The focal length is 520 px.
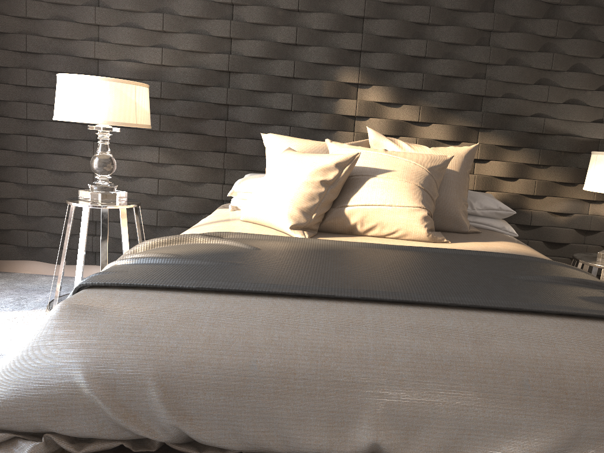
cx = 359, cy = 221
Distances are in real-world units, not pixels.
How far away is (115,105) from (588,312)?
7.53 ft

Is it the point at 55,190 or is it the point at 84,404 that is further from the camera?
the point at 55,190

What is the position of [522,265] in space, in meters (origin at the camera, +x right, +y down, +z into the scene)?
(0.60, 0.16, 1.92)

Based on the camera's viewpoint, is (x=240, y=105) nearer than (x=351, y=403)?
No

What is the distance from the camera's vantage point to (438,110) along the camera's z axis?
10.8ft

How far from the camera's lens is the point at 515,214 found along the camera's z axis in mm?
3402

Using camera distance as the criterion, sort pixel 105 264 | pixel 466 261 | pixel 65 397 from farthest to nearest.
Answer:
pixel 105 264 → pixel 466 261 → pixel 65 397

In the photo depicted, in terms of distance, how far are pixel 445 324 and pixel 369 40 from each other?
2288mm

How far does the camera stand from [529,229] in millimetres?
3445

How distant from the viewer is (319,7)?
10.4 feet

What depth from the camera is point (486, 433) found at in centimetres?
123

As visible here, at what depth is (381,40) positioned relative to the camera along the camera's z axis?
126 inches

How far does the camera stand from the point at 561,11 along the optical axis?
3.24 m

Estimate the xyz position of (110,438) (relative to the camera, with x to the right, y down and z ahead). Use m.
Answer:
(-0.57, 0.50, 1.20)

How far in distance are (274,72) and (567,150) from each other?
1.92m

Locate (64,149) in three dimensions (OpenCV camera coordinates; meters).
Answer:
(-1.84, -0.45, 3.24)

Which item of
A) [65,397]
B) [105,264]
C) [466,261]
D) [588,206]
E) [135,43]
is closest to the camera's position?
[65,397]

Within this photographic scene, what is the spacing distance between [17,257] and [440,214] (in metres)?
2.70

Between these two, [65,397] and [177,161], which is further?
[177,161]

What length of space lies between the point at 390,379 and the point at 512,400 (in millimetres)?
297

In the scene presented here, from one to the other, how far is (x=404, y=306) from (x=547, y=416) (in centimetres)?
45

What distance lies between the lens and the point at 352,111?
10.6ft

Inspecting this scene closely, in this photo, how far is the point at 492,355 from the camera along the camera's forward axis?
1.29 meters
